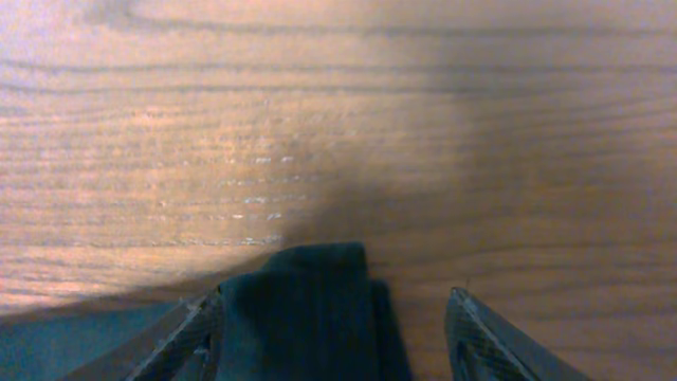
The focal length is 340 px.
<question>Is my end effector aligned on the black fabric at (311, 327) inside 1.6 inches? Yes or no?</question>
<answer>yes</answer>
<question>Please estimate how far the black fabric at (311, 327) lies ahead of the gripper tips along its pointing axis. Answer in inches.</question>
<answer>0.5 inches</answer>
